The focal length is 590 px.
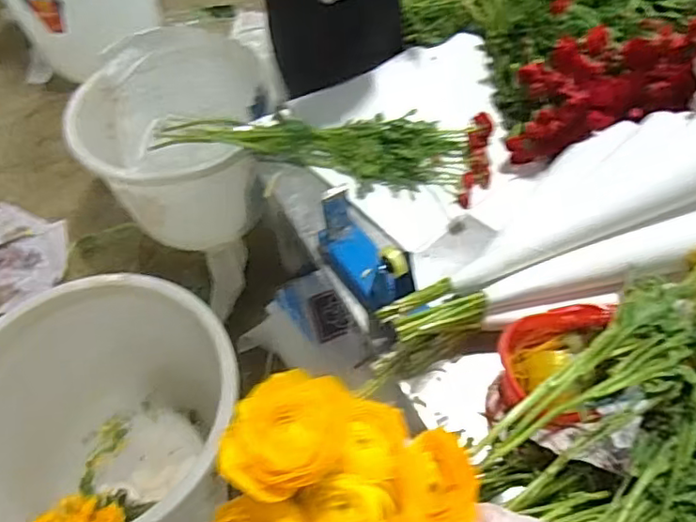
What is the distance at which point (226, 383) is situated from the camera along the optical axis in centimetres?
116.6

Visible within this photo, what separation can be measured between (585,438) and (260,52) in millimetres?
1319

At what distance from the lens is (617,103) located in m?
0.938

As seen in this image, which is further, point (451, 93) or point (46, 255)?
point (46, 255)

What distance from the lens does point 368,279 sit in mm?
830

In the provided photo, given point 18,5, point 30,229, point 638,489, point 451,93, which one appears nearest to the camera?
point 638,489

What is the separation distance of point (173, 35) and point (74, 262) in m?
0.778

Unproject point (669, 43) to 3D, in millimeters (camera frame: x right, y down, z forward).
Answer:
(472, -318, 895)

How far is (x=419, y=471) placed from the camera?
19.7 centimetres

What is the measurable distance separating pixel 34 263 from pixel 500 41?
1.579 m

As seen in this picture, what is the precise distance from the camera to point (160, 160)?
1947 millimetres

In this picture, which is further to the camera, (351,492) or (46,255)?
(46,255)

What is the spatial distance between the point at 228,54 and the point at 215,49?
0.042 meters

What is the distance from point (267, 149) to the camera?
102.0 cm

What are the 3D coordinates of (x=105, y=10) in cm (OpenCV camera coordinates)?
(-99.0, -101.5, 247.6)

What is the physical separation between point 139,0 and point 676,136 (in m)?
2.307

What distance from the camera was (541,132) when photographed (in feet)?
3.072

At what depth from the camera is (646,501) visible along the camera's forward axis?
24.29 inches

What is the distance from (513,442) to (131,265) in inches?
61.53

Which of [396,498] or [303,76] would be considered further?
[303,76]

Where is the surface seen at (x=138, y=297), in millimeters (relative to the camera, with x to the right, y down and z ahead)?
(-457, 81, 1291)

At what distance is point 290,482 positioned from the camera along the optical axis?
179 millimetres

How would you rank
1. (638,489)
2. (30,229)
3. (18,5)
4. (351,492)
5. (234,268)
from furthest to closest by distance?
(18,5), (30,229), (234,268), (638,489), (351,492)
